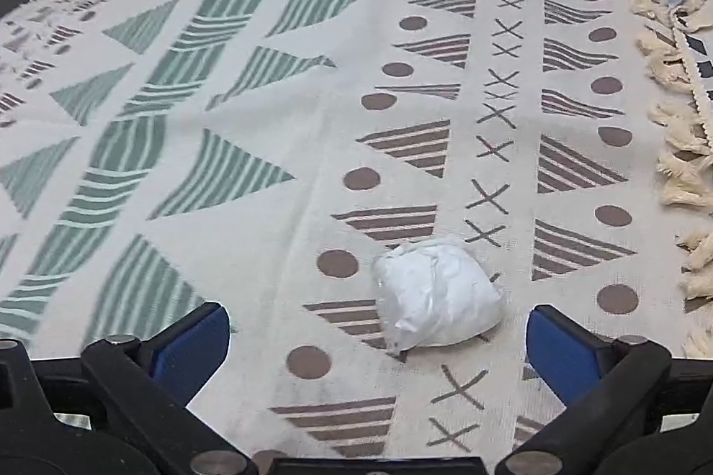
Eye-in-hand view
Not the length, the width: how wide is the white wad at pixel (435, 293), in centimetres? 4.3
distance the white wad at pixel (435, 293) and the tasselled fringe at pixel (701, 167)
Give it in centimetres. 15.4
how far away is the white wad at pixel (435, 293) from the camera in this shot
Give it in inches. 7.4
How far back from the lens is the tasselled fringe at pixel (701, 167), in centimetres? 23.2
